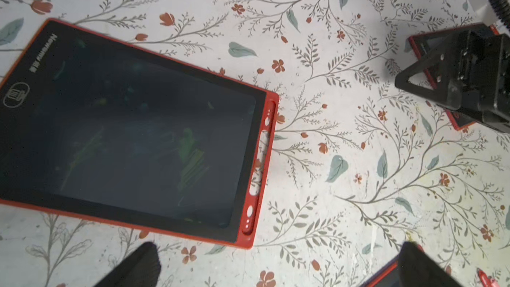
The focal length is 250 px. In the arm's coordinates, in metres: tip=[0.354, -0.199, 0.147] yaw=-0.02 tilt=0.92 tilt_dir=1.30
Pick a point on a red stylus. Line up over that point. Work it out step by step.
Red stylus: at (482, 274)
Going straight down, the gripper lands at: (231, 240)
Offset right in the picture ≈ 0.282 m
Offset up in the picture ≈ -0.037 m
Picture right, in the arm's axes = (cos(yaw), sin(yaw)) = (cos(-0.02), sin(-0.02)) = (1.000, -0.020)
Picture up, in the arm's axes = (-sin(yaw), cos(yaw)) = (0.020, 1.000)
Move = offset right × picture right + offset up × picture up = 0.282 × (1.000, -0.020) + (-0.037) × (0.020, 1.000) = (0.281, -0.043) m
New position = tip + move = (0.354, -0.199) + (0.281, -0.043) = (0.635, -0.242) m
Distance to move = √(0.281² + (-0.043)²) = 0.284 m
Lined up before moving (within 0.02 m)? 0.284 ≥ 0.02, so no
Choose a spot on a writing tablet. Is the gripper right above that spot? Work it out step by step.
Writing tablet: at (110, 134)
Going straight down, the gripper lands at: (231, 240)
Offset right in the picture ≈ -0.106 m
Offset up in the picture ≈ 0.077 m
Picture right, in the arm's axes = (cos(yaw), sin(yaw)) = (cos(-0.02), sin(-0.02)) = (1.000, -0.020)
Picture up, in the arm's axes = (-sin(yaw), cos(yaw)) = (0.020, 1.000)
Move = offset right × picture right + offset up × picture up = -0.106 × (1.000, -0.020) + 0.077 × (0.020, 1.000) = (-0.104, 0.079) m
New position = tip + move = (0.354, -0.199) + (-0.104, 0.079) = (0.250, -0.120) m
Distance to move = √((-0.104)² + 0.079²) = 0.131 m
Lined up (within 0.02 m)? 0.131 ≥ 0.02, so no
